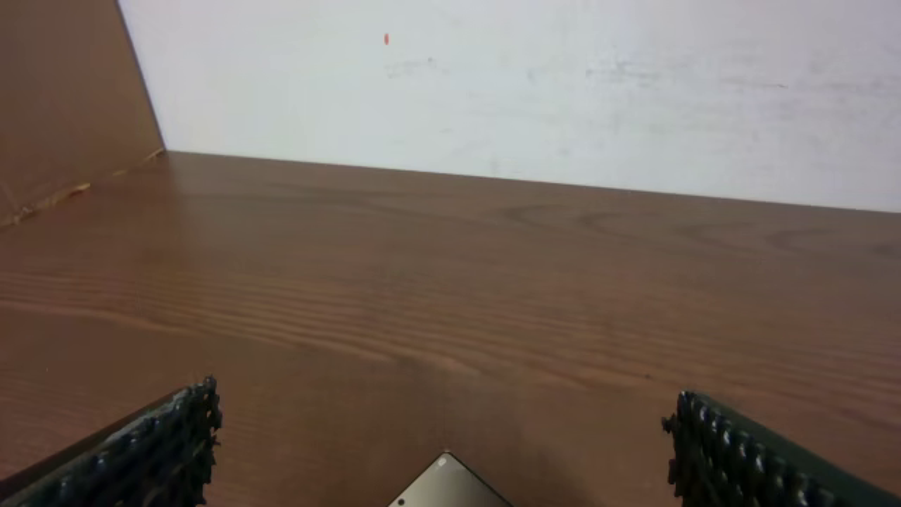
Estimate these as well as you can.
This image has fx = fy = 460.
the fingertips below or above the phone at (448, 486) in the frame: Above.
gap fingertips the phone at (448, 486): 17.2 cm.
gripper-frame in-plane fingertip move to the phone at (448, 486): Left: 0.3 cm, down: 14.5 cm.
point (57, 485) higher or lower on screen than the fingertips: Lower.
